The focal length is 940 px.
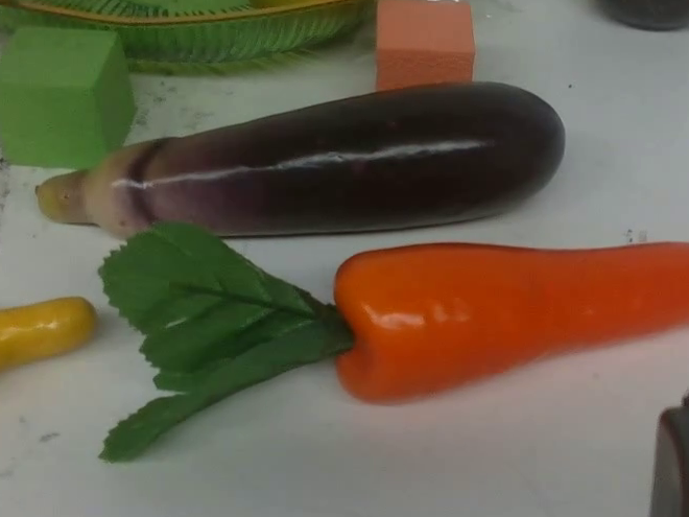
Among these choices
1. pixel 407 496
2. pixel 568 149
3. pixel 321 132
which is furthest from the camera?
pixel 568 149

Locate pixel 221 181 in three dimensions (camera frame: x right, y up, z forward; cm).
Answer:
(-3.7, 2.3, 29.0)

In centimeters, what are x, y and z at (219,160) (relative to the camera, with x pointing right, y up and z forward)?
(-3.8, 3.0, 29.2)

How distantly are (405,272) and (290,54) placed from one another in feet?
0.543

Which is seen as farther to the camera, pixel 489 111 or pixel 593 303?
pixel 489 111

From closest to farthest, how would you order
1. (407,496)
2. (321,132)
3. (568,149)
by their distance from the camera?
(407,496) → (321,132) → (568,149)

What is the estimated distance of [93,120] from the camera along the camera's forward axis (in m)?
0.321

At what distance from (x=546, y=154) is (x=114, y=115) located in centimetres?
14.9

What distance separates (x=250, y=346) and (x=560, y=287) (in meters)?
0.086

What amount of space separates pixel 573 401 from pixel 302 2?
0.616 ft

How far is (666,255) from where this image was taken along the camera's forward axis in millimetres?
277

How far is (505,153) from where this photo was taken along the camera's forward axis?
0.295 m

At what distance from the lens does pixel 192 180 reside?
0.954ft

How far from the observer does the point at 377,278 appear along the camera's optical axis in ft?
0.811

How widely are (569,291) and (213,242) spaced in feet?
0.322

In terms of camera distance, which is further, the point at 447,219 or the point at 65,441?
the point at 447,219

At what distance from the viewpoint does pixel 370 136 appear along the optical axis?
0.291m

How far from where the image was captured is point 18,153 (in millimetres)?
334

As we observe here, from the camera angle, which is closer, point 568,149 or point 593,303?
point 593,303

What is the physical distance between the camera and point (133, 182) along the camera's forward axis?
0.293 m

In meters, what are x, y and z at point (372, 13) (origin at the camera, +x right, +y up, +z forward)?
(0.011, 0.096, 0.369)

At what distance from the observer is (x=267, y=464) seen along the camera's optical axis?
250 millimetres
